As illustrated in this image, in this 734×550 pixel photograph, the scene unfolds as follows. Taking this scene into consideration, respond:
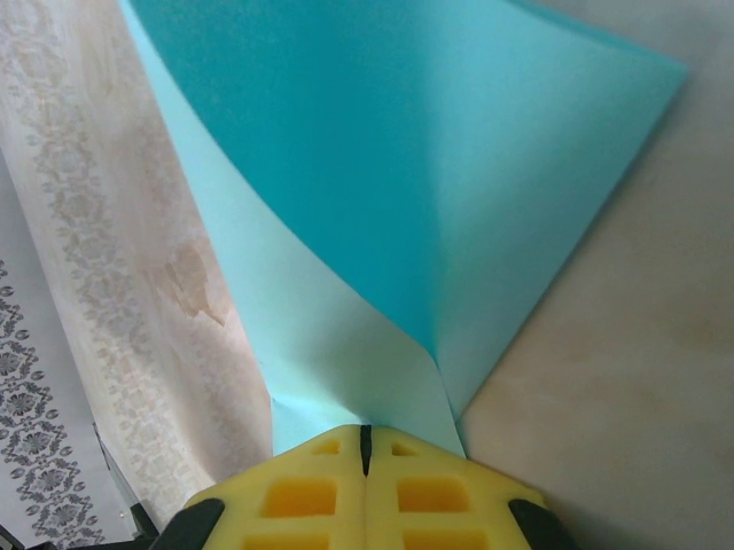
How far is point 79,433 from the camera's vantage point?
0.63 m

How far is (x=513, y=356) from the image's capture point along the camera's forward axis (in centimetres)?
6.3

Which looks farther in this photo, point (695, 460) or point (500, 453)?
point (500, 453)

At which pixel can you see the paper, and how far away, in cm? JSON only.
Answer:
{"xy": [424, 172], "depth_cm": 6.4}

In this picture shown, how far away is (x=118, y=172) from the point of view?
0.18 metres

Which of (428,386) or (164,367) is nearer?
(428,386)

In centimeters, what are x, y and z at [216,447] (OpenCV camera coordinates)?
(-6.4, 7.1, 19.1)

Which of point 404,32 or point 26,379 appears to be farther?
point 26,379

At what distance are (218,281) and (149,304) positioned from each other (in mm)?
91

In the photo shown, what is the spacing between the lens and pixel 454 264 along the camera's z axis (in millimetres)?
66

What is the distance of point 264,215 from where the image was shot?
0.08 metres

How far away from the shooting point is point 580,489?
61 millimetres

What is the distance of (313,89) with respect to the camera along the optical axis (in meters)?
0.07

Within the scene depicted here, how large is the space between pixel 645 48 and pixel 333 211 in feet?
0.16

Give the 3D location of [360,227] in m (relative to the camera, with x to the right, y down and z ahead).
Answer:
(-0.001, -0.009, 0.075)

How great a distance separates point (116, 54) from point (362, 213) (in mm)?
125

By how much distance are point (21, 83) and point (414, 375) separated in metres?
0.35

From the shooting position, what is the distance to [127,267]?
0.22 meters
